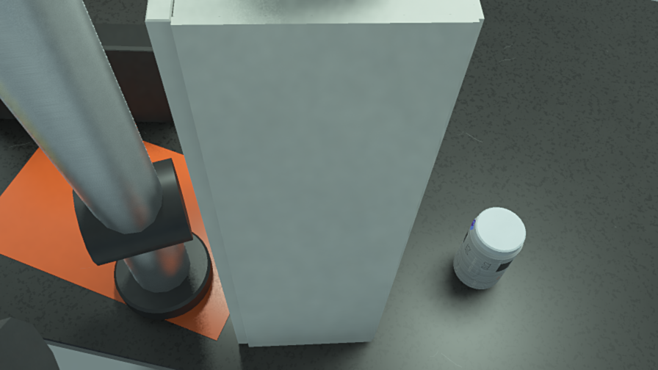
**Question:** From where this photo was taken, how far away is the jar at column 489, row 247? Reply in plain English.
**Answer:** Its depth is about 0.792 m.

**Question:** quick q: the spot at pixel column 190, row 256 under 0.4 m from the cam? Return a boolean.
**Answer:** false

**Question:** Camera-to-spot at pixel column 178, row 74 range? Reply in plain English.
**Answer:** Maybe 0.369 m.

**Question:** Camera distance of the spot at pixel column 576, row 310? Reply in plain English.
**Answer:** I'd say 0.887 m.

**Question:** Guess how far the spot at pixel column 87, row 359 is from the lens. Reply in plain English.
**Answer:** 1.623 m, roughly.

**Question:** Please compute the straight-line distance between the jar at column 489, row 247 and the spot at pixel column 367, row 5. Reply in plain English.
**Answer:** About 0.521 m.

**Question:** the depth at the spot at pixel column 175, row 296? Reply in plain English.
**Answer:** 0.836 m from the camera.

**Question:** Need to know the nearer one: the spot at pixel column 145, row 106 or the spot at pixel column 367, row 5. Reply in plain English.
**Answer:** Should be the spot at pixel column 367, row 5.

